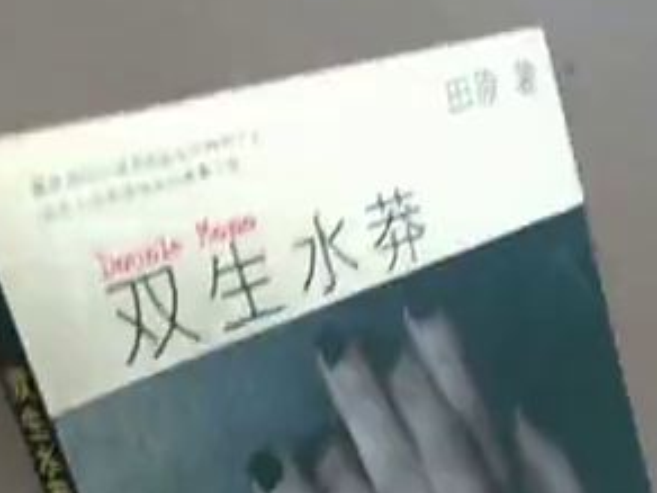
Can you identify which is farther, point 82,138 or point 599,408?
point 599,408

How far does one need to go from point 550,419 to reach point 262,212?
0.10 metres

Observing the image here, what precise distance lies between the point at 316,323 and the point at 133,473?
0.05m

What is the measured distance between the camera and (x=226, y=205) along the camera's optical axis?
0.607 ft

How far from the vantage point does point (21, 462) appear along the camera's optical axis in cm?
18.9

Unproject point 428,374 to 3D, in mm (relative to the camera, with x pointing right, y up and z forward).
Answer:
(24, -32, 213)

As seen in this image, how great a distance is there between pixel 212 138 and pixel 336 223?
0.115 ft

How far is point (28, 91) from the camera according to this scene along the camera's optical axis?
19.9cm

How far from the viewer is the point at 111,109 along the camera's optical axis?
20.8 centimetres

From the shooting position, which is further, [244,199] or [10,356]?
[244,199]

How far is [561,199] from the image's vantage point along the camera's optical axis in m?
0.25

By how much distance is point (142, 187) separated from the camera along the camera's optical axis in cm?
17.4

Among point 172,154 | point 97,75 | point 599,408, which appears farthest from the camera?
point 599,408

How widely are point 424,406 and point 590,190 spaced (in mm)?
100

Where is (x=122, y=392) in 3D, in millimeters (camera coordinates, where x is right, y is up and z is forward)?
(-39, -28, 164)

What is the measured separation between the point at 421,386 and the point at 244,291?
0.05 meters

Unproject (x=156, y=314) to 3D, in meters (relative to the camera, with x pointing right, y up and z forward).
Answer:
(-0.034, -0.013, 0.172)

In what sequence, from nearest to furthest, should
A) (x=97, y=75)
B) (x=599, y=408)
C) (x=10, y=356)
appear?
1. (x=10, y=356)
2. (x=97, y=75)
3. (x=599, y=408)

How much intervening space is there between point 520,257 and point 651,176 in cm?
7.4

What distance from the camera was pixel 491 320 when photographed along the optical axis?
0.23 metres

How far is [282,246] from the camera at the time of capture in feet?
0.63

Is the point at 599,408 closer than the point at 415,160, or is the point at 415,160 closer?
the point at 415,160

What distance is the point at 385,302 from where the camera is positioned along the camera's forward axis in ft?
0.68
